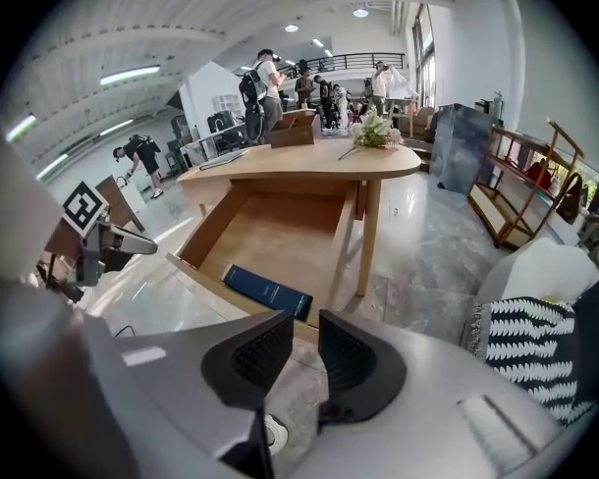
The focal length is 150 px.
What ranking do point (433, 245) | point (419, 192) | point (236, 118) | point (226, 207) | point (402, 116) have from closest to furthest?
point (226, 207) → point (433, 245) → point (419, 192) → point (402, 116) → point (236, 118)

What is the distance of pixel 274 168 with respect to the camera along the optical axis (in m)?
0.30

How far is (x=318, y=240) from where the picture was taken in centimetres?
29.5

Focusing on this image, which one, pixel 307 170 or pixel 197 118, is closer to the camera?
pixel 307 170

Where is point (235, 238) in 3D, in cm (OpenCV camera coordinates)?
(-16.3, -0.4, 36.1)

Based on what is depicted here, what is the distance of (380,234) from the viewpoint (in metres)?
0.71

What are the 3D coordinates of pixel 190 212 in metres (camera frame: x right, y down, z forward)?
(-1.128, -0.274, 1.325)

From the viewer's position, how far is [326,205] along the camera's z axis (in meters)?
0.34

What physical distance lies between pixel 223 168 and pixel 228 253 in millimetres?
286

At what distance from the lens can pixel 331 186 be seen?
334mm

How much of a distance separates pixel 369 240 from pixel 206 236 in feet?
1.38

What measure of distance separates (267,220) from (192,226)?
42.95 inches

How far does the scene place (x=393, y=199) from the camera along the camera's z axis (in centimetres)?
94.4

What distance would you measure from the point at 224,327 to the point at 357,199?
1.016 feet

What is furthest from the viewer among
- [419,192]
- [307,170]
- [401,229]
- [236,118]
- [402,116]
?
[236,118]

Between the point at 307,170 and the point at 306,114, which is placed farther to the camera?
the point at 306,114

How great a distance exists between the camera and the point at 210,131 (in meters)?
3.04

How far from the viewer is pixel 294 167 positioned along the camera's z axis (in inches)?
11.09

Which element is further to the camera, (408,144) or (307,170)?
(408,144)

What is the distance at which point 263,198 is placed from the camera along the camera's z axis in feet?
1.38

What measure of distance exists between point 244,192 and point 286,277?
0.981 feet

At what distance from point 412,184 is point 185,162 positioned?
507.9 centimetres

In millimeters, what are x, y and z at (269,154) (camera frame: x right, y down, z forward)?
(-102, -284, 451)
